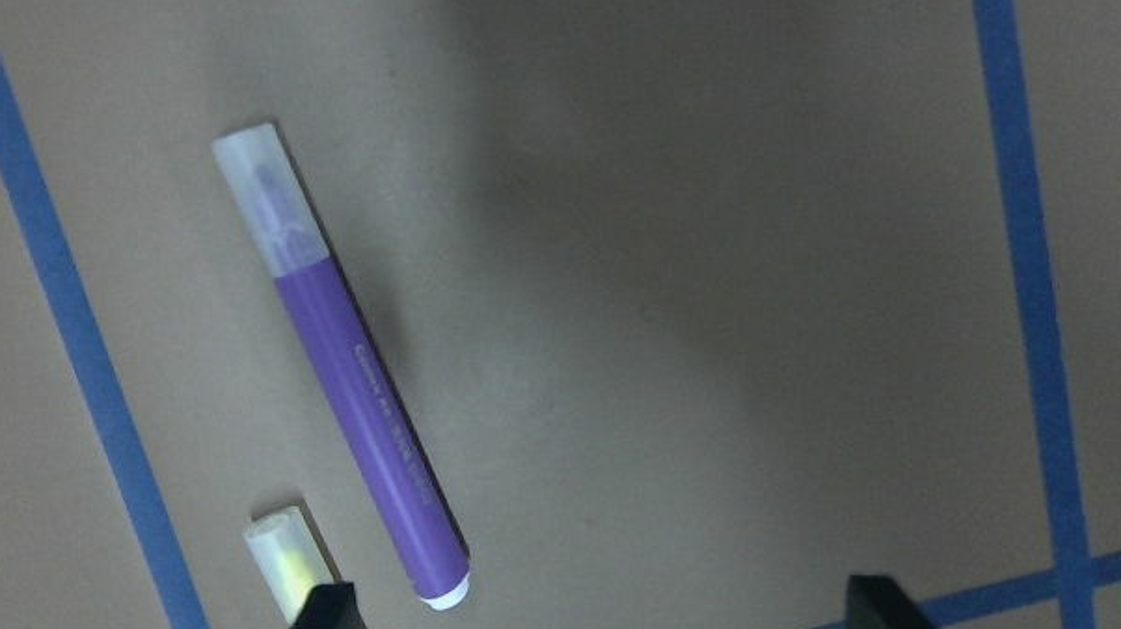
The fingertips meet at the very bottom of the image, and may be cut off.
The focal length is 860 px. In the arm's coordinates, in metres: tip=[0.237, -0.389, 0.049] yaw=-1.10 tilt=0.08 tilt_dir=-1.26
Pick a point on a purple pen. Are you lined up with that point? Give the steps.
Purple pen: at (254, 162)
Going straight down, the gripper lands at: (561, 488)
Offset right in the picture: about -0.071 m
Offset up in the picture: about 0.084 m
Picture right, in the arm's axes = (cos(yaw), sin(yaw)) = (cos(-1.10), sin(-1.10)) = (0.454, -0.891)
Picture up, in the arm's axes = (-sin(yaw), cos(yaw)) = (0.891, 0.454)
Move = offset right * picture right + offset up * picture up = -0.071 * (0.454, -0.891) + 0.084 * (0.891, 0.454) = (0.043, 0.101) m
Target = tip + move = (0.237, -0.389) + (0.043, 0.101) = (0.280, -0.288) m
Distance to move = sqrt(0.043^2 + 0.101^2) = 0.110 m
Lined up (within 0.02 m)? 0.110 >= 0.02, so no
